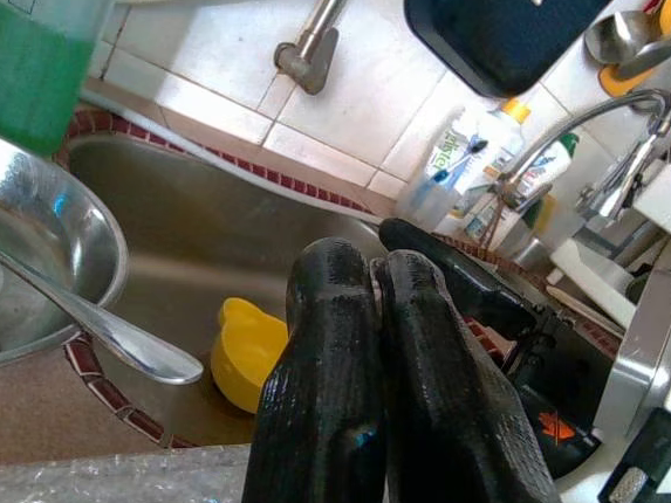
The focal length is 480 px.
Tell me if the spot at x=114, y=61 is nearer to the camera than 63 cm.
yes
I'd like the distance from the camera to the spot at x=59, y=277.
I'd say 22 cm.
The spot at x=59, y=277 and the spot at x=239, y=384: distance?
23 cm
